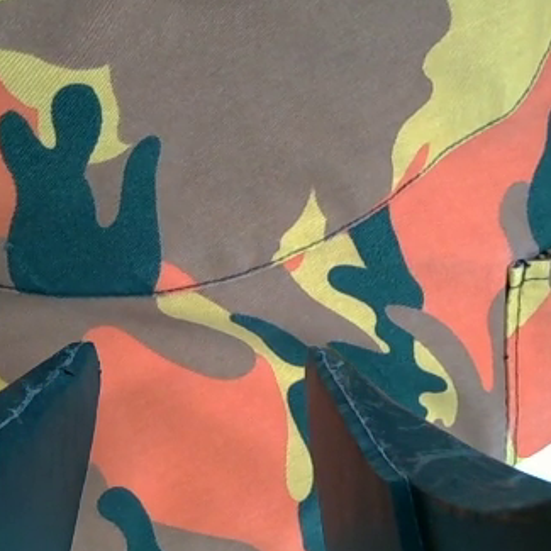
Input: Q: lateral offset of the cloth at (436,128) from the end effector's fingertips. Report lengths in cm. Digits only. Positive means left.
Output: -7.1
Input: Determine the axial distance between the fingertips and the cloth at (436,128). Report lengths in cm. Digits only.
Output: 8.6
